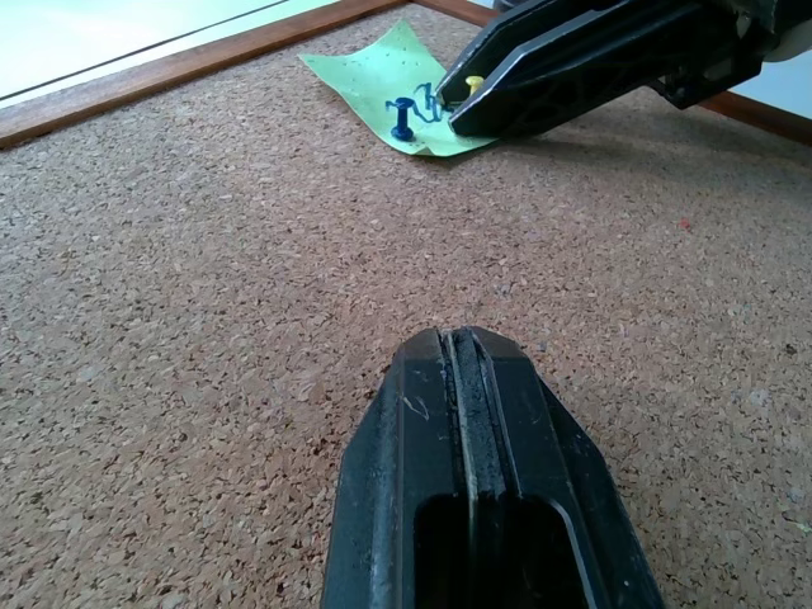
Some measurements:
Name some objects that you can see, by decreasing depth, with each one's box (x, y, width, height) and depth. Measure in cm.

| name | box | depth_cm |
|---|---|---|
| green sticky note | [301, 22, 193, 134] | 20.1 |
| blue push pin | [386, 98, 29, 43] | 16.8 |

